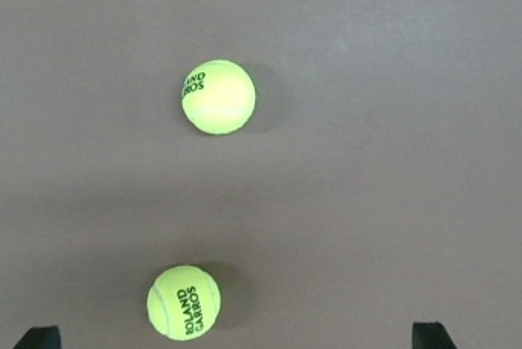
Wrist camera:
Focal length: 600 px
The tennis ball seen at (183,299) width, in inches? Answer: I'd estimate 2.5 inches.
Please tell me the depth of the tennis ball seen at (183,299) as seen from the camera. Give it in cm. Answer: 53.2 centimetres, roughly.
